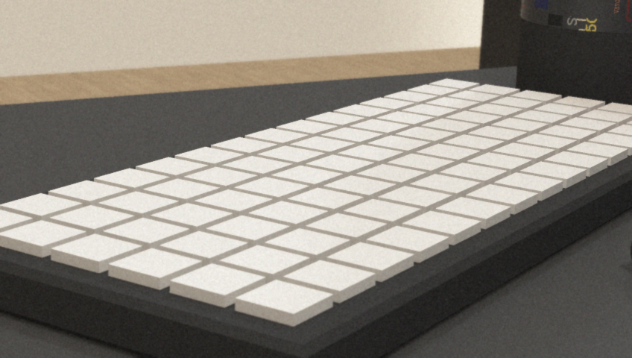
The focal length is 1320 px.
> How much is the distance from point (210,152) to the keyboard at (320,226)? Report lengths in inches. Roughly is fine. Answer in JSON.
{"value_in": 3}
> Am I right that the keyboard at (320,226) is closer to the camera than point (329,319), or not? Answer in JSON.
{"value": false}
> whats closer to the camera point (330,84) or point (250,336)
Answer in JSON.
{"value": "point (250,336)"}
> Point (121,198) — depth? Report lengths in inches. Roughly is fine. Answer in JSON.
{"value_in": 15}
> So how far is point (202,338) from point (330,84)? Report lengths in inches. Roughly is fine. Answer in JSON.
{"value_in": 14}
